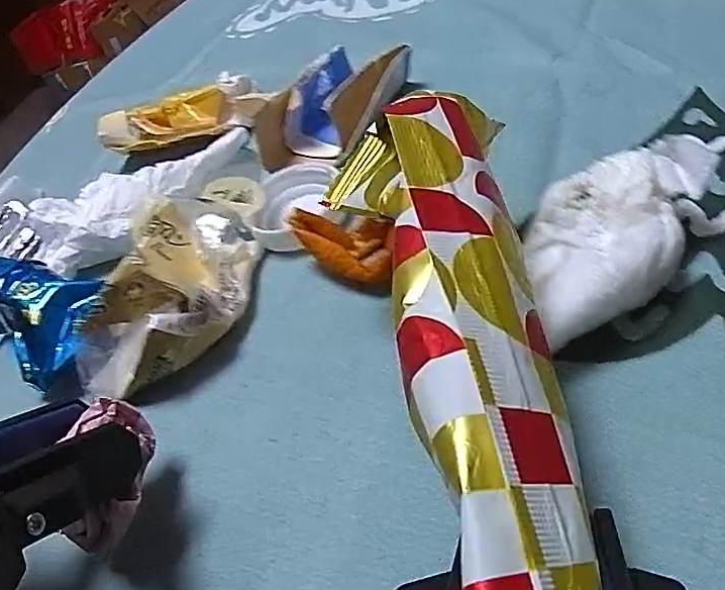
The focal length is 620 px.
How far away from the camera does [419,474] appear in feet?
0.515

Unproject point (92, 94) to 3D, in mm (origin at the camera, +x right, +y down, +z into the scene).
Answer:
(-221, -158, 441)

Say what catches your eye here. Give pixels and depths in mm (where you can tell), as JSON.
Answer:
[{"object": "pink wad", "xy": [116, 417]}, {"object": "white wad", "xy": [606, 251], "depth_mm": 160}]

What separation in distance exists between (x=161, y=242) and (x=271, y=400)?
73mm

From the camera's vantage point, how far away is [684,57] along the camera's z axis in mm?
262

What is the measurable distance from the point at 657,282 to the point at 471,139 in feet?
0.222

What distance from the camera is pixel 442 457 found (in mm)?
92

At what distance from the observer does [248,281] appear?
220 millimetres

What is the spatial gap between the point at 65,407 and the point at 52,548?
5.6cm

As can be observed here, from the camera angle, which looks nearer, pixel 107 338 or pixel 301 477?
pixel 301 477

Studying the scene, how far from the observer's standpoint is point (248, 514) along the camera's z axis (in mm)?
164

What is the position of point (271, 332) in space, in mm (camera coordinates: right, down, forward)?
(-31, 12, 206)

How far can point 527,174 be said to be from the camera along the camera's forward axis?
225 millimetres

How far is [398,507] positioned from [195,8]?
0.513 m

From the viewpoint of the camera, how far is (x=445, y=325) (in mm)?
105

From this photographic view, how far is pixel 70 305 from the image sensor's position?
0.704 feet

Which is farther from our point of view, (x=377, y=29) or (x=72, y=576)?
(x=377, y=29)
